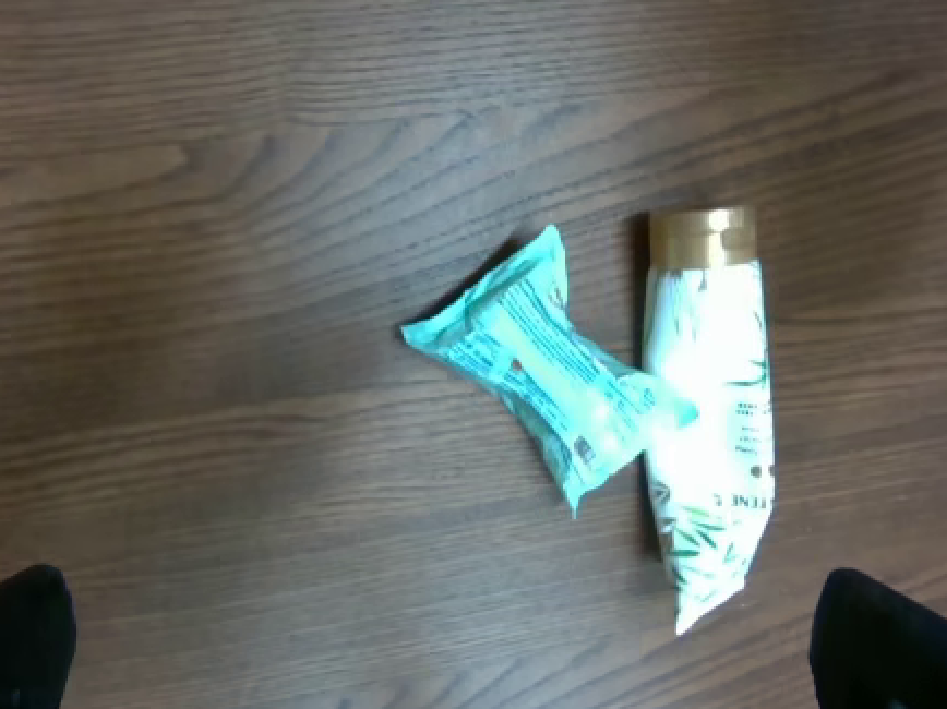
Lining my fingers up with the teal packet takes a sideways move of seven centimetres to the right.
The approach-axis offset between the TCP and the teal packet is twenty-one centimetres.
